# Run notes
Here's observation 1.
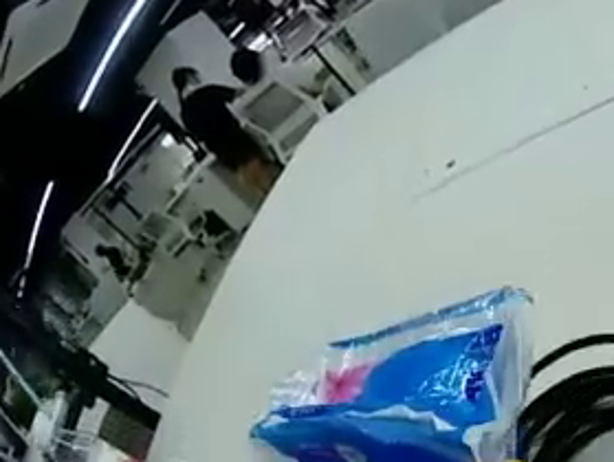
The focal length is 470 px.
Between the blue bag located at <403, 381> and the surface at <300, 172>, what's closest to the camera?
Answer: the blue bag located at <403, 381>
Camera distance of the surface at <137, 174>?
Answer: 532.9 cm
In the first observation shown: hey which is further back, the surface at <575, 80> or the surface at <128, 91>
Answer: the surface at <128, 91>
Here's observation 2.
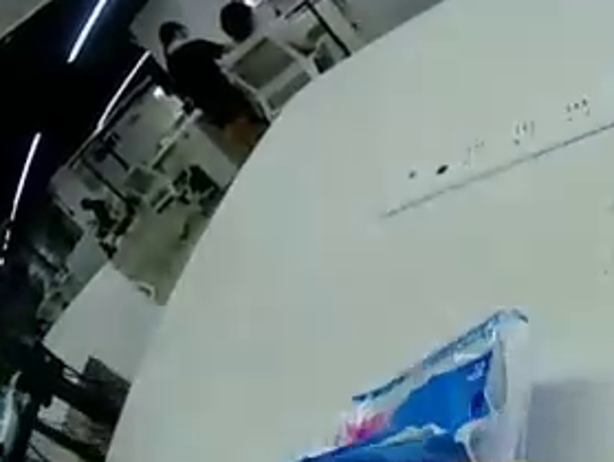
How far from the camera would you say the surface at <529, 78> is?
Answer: 37.7 cm
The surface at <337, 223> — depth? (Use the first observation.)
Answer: 56.2 cm
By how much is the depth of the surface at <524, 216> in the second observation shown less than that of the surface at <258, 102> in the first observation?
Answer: 257.1 cm
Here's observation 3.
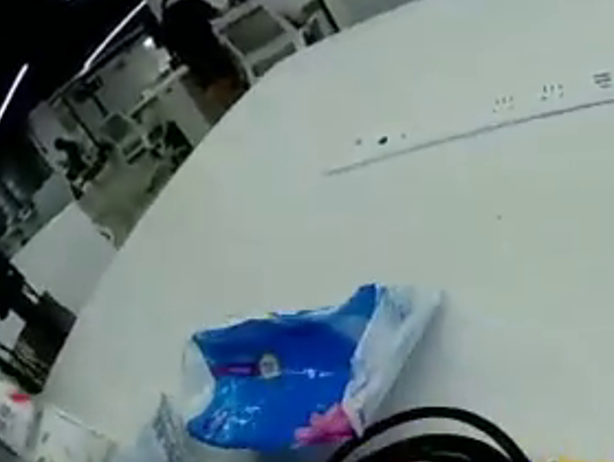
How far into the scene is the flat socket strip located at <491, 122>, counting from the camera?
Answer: 33.6 cm
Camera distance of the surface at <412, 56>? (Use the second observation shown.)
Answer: 67.3 cm
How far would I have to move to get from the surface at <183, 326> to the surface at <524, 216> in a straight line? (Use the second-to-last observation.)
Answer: 47.3 cm
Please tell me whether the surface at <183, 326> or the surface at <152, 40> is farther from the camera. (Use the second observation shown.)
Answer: the surface at <152, 40>
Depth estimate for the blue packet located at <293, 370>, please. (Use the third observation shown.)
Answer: 22.4 cm
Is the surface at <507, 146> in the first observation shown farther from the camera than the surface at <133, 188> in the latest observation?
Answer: no
